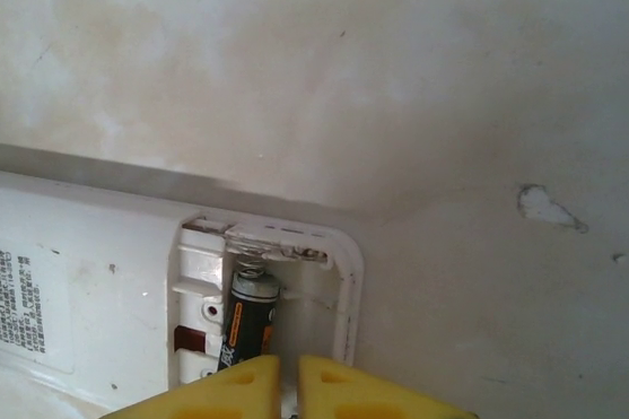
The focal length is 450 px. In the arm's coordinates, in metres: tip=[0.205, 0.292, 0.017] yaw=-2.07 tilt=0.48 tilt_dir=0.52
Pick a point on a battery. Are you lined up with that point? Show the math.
Battery: at (256, 288)
Going straight down, the gripper lands at: (304, 355)
Offset right in the picture: about -0.004 m
Offset up in the picture: about 0.020 m
Picture right, in the arm's axes = (cos(yaw), sin(yaw)) = (cos(-2.07), sin(-2.07)) = (-0.479, -0.878)
Picture up, in the arm's axes = (-sin(yaw), cos(yaw)) = (0.878, -0.479)
Move = offset right * picture right + offset up * picture up = -0.004 * (-0.479, -0.878) + 0.020 * (0.878, -0.479) = (0.019, -0.006) m
Goal = tip + move = (0.205, 0.292) + (0.019, -0.006) = (0.224, 0.286) m
Length of the move = sqrt(0.019^2 + (-0.006)^2) = 0.01992 m
Lined up (within 0.02 m)? 0.01992 < 0.02, so yes
